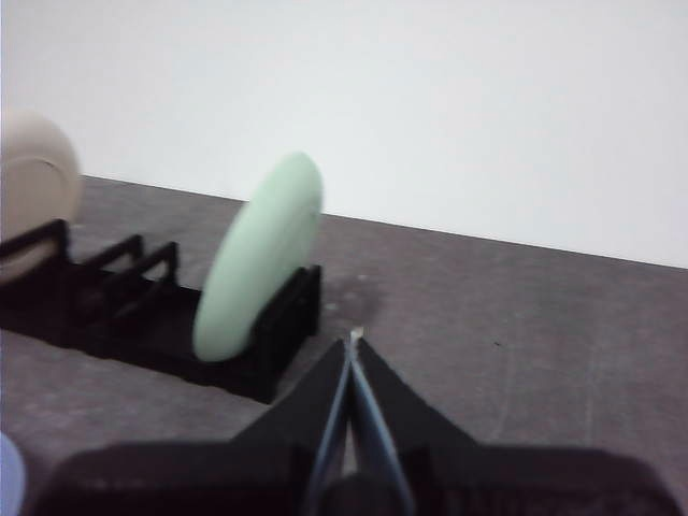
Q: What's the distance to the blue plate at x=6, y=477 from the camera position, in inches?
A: It's about 12.4 in away.
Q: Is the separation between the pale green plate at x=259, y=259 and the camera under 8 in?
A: no
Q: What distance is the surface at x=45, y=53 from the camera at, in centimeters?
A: 82.1 cm from the camera.
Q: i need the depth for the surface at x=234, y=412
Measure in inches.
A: That's 15.8 in.
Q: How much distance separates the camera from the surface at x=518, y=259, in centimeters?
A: That's 69.5 cm.
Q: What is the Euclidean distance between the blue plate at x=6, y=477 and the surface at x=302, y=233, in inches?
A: About 10.4 in.
